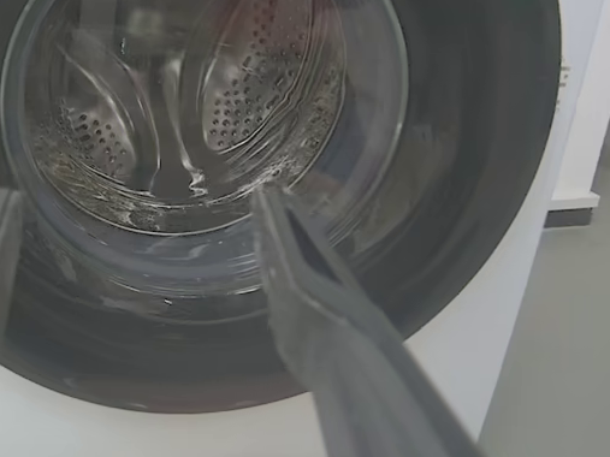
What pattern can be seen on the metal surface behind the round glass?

Rows of small round holes

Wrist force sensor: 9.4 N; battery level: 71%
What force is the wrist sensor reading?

The wrist force sensor reads 9.4 N.

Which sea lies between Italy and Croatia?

The Adriatic Sea lies between Italy and Croatia.

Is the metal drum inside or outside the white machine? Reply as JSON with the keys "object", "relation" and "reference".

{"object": "metal drum", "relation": "in", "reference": "white machine"}

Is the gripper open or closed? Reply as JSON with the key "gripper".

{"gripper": "open"}

how far away is the door at <201, 76> from the camera in this shot
Spell it out.

eighteen inches

